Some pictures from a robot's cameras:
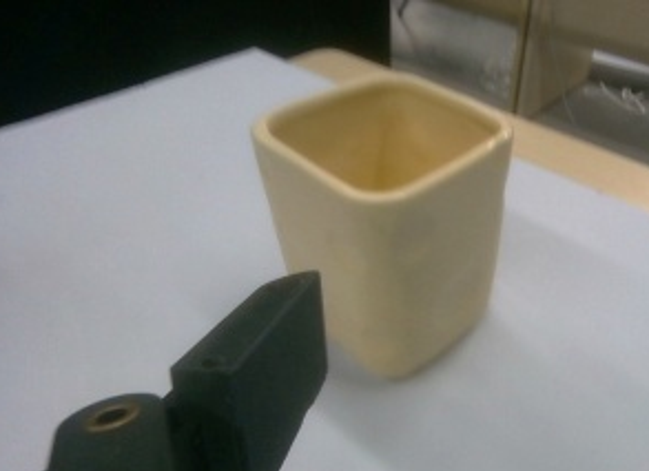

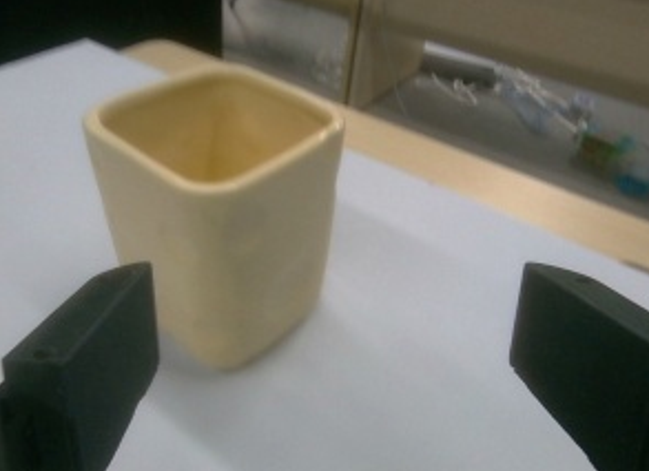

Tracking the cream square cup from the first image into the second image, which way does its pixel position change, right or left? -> Left.
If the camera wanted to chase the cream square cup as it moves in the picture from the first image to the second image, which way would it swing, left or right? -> Left.
